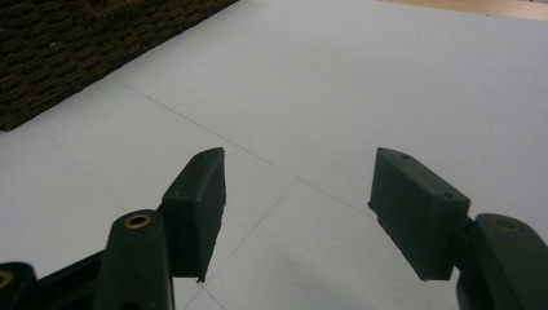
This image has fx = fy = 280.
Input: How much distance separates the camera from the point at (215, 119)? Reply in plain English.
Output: 25.7 centimetres, roughly.
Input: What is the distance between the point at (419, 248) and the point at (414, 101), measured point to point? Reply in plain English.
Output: 19.2 centimetres
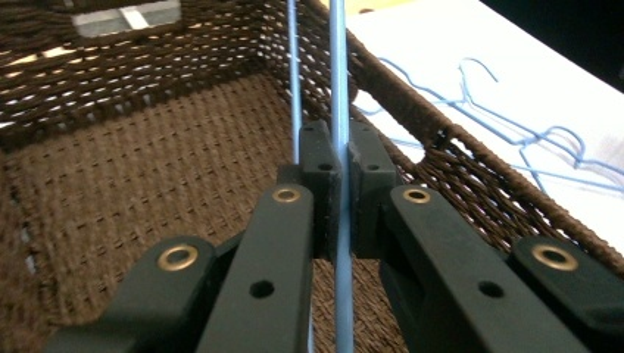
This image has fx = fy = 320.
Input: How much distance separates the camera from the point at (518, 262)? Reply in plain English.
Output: 6.2 centimetres, roughly.
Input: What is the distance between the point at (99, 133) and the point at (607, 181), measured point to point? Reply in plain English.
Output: 56.9 centimetres
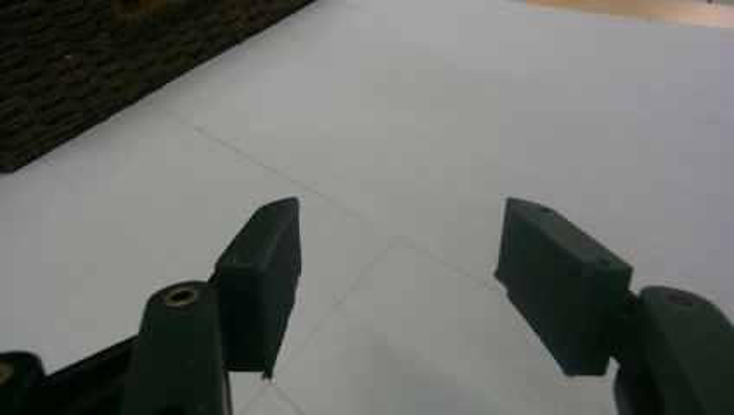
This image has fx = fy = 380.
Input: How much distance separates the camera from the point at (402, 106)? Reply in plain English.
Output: 27.9 centimetres, roughly.
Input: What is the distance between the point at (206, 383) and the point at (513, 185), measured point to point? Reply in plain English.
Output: 19.8 centimetres
